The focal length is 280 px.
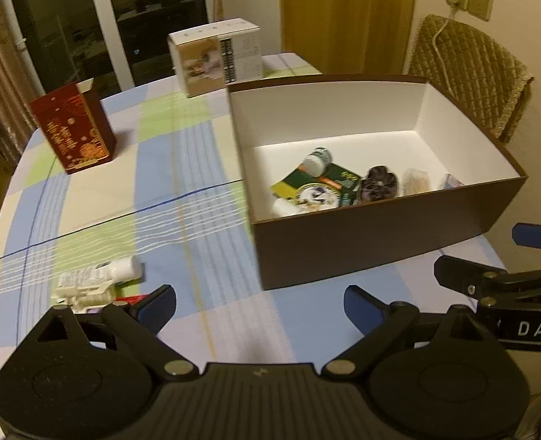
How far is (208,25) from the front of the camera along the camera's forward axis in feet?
1.75

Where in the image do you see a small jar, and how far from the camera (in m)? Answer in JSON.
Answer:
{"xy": [317, 161], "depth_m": 0.374}

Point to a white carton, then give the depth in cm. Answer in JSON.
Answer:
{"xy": [216, 57], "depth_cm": 51.5}

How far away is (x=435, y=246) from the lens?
0.31 meters

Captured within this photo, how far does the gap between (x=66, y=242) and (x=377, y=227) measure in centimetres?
42.6

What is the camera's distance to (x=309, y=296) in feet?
0.95

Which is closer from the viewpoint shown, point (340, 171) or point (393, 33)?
point (340, 171)

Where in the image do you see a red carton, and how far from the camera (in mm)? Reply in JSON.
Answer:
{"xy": [74, 127], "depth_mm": 366}

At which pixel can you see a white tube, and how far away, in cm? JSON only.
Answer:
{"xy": [100, 272], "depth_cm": 28.5}

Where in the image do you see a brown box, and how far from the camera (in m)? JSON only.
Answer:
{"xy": [378, 233], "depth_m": 0.246}

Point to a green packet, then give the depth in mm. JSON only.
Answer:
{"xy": [315, 189], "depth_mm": 381}

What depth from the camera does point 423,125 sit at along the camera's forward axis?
438 mm

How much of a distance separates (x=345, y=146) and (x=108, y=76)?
7.534 feet

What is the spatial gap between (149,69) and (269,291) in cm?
226.1

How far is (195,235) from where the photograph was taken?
0.35 m

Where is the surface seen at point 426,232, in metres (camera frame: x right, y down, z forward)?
(0.170, 0.013, 0.267)

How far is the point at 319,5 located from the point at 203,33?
1.260 ft

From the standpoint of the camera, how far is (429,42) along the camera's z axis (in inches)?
25.24

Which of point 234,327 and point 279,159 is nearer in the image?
point 234,327

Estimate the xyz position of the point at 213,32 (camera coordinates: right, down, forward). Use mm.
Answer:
(-119, -410, 493)

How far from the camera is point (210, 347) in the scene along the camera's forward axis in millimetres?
258

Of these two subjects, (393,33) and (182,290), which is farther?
(393,33)

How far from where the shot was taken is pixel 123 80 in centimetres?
144.0
